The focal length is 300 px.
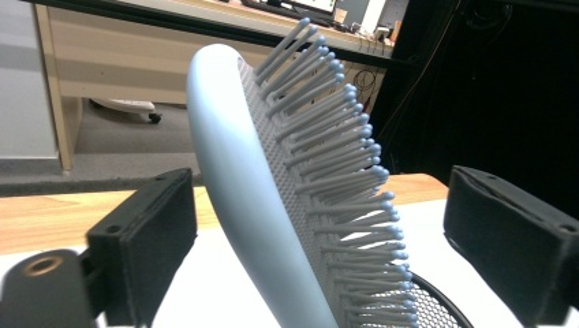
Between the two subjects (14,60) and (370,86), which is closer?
(14,60)

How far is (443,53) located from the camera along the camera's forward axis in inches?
47.61

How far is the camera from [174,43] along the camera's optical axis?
1119 mm

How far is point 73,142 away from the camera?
50.11 inches

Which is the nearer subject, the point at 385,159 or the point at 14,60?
the point at 14,60

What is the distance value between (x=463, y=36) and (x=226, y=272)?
1.357 metres

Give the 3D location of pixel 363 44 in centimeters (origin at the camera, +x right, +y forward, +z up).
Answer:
(35.1, 140.6, 56.9)

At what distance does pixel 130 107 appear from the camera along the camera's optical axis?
5.293ft

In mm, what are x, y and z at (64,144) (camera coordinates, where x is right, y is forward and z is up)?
(-871, 1136, 77)

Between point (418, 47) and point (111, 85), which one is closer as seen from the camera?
point (111, 85)

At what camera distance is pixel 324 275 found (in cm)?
6.4

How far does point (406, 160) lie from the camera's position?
4.811ft

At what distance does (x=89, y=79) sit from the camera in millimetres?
1081

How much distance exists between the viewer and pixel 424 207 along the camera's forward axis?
1.425 ft

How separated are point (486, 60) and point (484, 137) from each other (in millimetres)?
315

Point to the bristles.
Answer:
(340, 163)

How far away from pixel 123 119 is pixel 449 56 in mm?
1671

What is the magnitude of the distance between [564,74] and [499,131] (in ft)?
0.894
